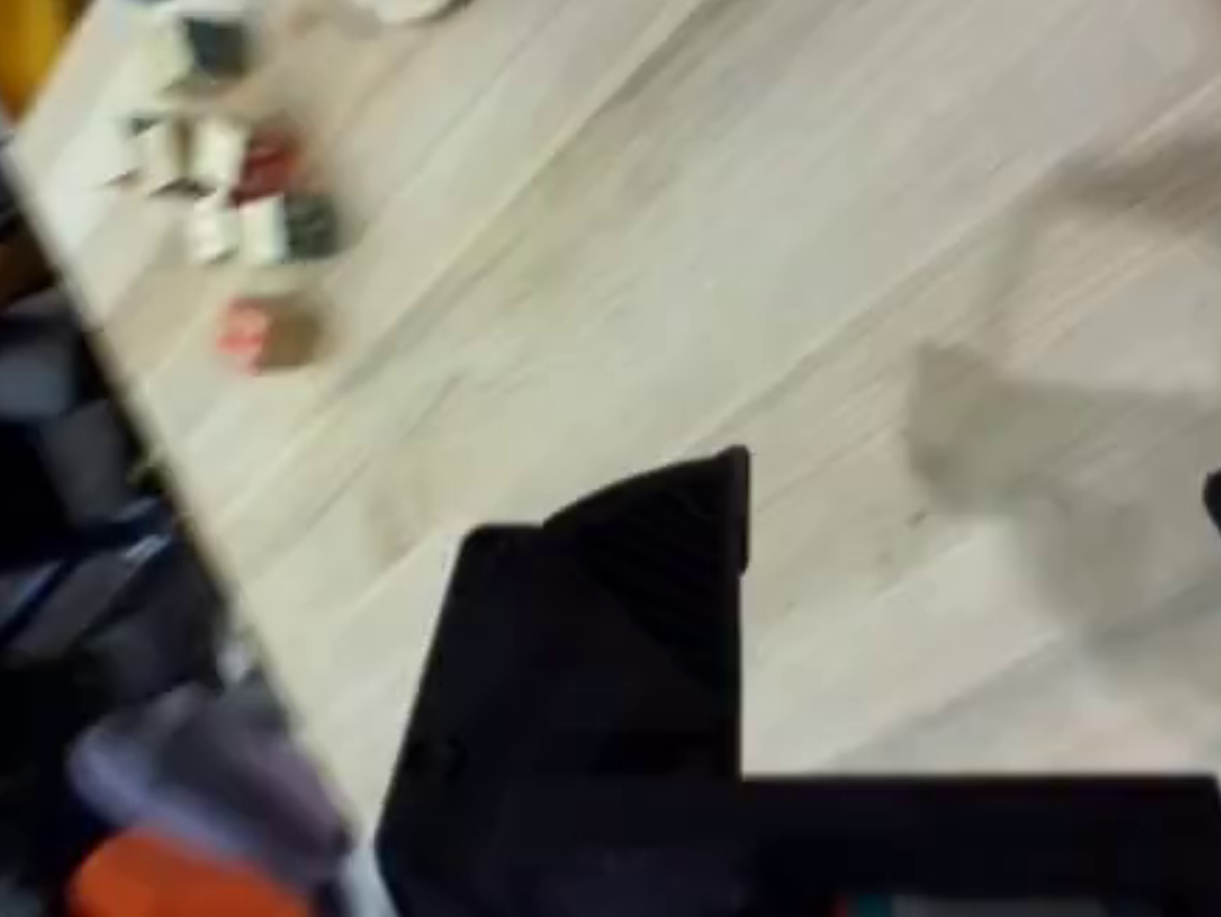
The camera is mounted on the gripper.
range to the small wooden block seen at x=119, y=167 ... 0.568 m
